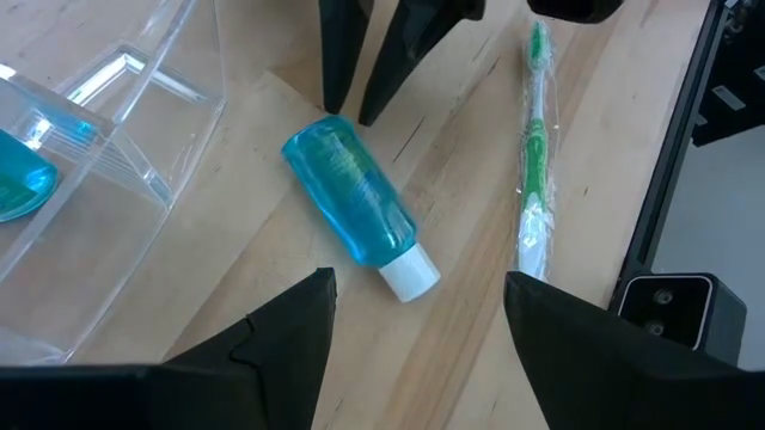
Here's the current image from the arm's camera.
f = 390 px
Q1. What's the image-vertical offset of the wrapped green toothbrush seen at <533, 155> from the gripper's line in the wrist camera? Reply in plain English.
A1. From the hand camera's perspective, the wrapped green toothbrush seen at <533, 155> is offset from the gripper centerline by 14 mm up.

Q2. Lateral shift needed to align the end effector with the wrapped green toothbrush seen at <533, 155>? Reply in plain English.
A2. The sideways correction needed to align the end effector with the wrapped green toothbrush seen at <533, 155> is 75 mm to the right.

Q3. What is the forward (approach-axis) distance from the jaw tips to the wrapped green toothbrush seen at <533, 155>? Reply in plain English.
A3. The approach depth from the fingertips to the wrapped green toothbrush seen at <533, 155> is about 126 mm.

